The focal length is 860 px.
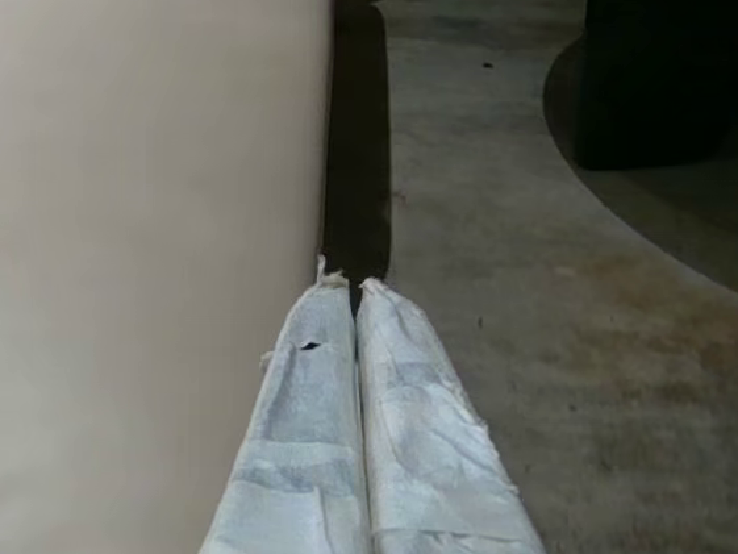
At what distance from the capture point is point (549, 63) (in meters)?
1.681

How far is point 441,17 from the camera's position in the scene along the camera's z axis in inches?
70.96

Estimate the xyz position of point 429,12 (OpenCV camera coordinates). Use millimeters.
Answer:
(114, -536, 1820)

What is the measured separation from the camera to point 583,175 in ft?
4.612

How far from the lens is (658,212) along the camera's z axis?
4.412 ft

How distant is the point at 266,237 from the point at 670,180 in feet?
3.410

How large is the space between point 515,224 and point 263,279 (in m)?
0.848

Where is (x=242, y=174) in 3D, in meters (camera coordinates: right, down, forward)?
(-0.085, -0.067, 0.565)

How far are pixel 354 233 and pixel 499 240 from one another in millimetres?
207

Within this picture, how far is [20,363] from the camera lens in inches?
16.35

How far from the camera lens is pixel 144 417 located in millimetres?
400

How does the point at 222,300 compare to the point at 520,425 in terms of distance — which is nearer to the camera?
the point at 222,300

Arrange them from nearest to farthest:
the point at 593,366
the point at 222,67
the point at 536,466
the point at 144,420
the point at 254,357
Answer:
1. the point at 144,420
2. the point at 254,357
3. the point at 222,67
4. the point at 536,466
5. the point at 593,366

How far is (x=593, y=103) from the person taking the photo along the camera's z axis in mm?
1339

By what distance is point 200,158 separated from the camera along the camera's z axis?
0.571m

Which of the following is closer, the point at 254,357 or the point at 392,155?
the point at 254,357

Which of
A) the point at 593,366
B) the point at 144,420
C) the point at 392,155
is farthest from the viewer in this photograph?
the point at 392,155

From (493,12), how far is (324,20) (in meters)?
1.134

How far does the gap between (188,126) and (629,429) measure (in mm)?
653

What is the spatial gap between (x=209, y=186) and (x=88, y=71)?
173 mm

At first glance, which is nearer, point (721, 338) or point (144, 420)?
point (144, 420)

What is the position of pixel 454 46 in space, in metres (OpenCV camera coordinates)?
(0.155, -0.436, 1.706)

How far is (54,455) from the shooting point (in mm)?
376
